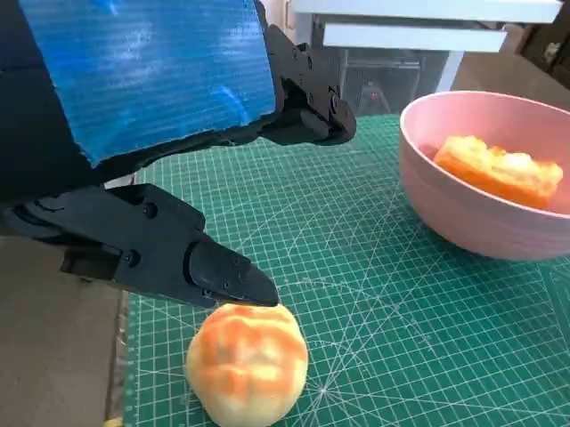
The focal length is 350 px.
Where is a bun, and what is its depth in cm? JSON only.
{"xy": [247, 361], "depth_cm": 18.3}
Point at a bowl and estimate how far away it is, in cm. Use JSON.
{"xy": [481, 222], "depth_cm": 24.8}
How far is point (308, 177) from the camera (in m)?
0.393
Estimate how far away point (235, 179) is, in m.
0.383
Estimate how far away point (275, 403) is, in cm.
18.0
